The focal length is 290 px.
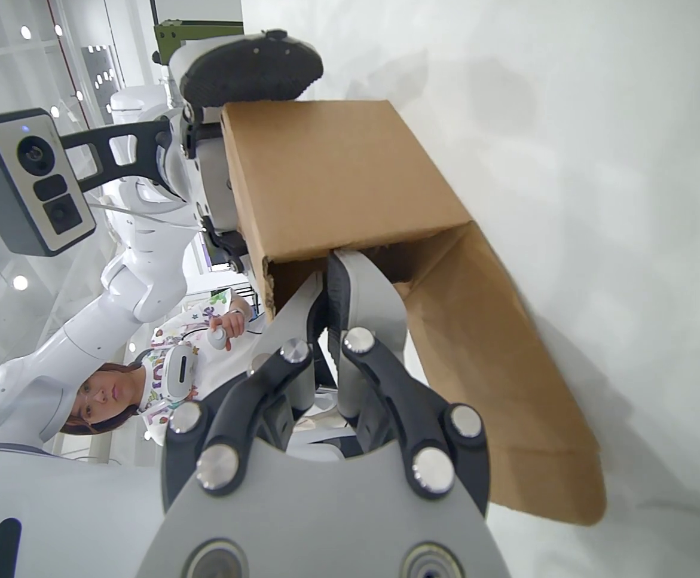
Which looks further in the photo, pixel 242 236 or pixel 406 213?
pixel 242 236

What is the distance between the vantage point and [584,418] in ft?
0.275

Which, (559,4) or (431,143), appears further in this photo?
(431,143)

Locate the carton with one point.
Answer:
(335, 169)

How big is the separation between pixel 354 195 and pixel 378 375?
0.062m

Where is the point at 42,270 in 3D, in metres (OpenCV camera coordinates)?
(-4.556, -0.241, 3.777)

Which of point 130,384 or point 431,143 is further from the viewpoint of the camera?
point 130,384

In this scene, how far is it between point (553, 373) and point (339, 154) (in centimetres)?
10.6

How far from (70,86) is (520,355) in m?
7.275

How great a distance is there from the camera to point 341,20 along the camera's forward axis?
0.149 meters

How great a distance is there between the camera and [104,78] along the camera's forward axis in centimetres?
426.1

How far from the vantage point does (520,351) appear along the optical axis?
0.325ft

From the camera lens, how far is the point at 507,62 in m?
0.074

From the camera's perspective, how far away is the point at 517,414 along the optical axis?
10.8 cm

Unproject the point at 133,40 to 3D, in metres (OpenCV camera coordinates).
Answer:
(-3.570, -4.056, 3.907)

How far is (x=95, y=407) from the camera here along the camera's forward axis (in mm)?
672

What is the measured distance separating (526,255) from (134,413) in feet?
3.304

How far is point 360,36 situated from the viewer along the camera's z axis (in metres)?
0.136
